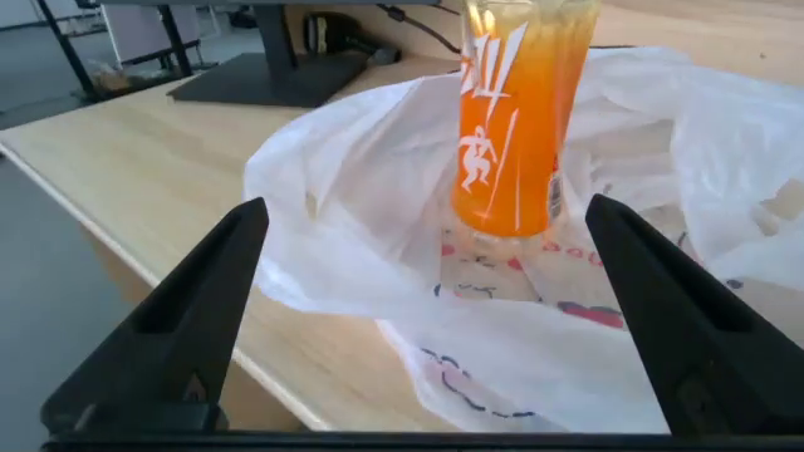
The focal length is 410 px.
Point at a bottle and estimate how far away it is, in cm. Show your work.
Location: (521, 119)
Edge pixels: (460, 114), (568, 120)
Size in the image = sqrt((568 - 460)**2 + (120 - 114)**2) = 108 px
Real size ~ 5.8 cm
Depth = focal length * real size / size in the image = 410 * 5.8 / 108 = 22.0 cm
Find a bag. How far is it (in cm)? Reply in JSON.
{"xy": [364, 200], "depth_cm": 25.5}
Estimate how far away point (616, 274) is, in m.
0.102
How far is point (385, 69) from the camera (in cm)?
58.8
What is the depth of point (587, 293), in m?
0.230
